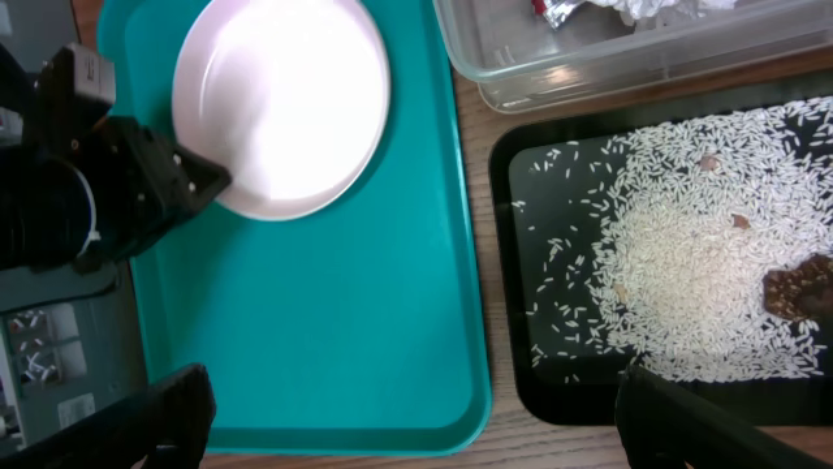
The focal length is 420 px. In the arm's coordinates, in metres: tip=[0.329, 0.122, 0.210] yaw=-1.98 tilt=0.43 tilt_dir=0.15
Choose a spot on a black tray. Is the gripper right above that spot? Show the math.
Black tray: at (773, 401)
Going straight down, the gripper lands at: (486, 262)
Error right in the picture ≈ 0.179 m
Error up in the picture ≈ -0.081 m
Picture right, in the arm's axes = (cos(yaw), sin(yaw)) = (cos(-1.98), sin(-1.98)) = (-0.398, -0.917)
Picture up, in the arm's axes = (-sin(yaw), cos(yaw)) = (0.917, -0.398)
Move = error right * picture right + error up * picture up = 0.179 * (-0.398, -0.917) + (-0.081) * (0.917, -0.398) = (-0.146, -0.132) m
Goal = tip + move = (0.329, 0.122) + (-0.146, -0.132) = (0.183, -0.010) m
Length of the move = sqrt((-0.146)^2 + (-0.132)^2) = 0.197 m
Lined up (within 0.02 m)? 0.197 >= 0.02, so no
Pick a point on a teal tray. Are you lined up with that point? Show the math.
Teal tray: at (322, 308)
Going straight down, the gripper lands at: (486, 262)
Error right in the picture ≈ -0.130 m
Error up in the picture ≈ -0.042 m
Picture right, in the arm's axes = (cos(yaw), sin(yaw)) = (cos(-1.98), sin(-1.98)) = (-0.398, -0.917)
Picture up, in the arm's axes = (-sin(yaw), cos(yaw)) = (0.917, -0.398)
Move = error right * picture right + error up * picture up = -0.130 * (-0.398, -0.917) + (-0.042) * (0.917, -0.398) = (0.013, 0.136) m
Goal = tip + move = (0.329, 0.122) + (0.013, 0.136) = (0.342, 0.258) m
Length of the move = sqrt(0.013^2 + 0.136^2) = 0.137 m
Lined up (within 0.02 m)? 0.137 >= 0.02, so no
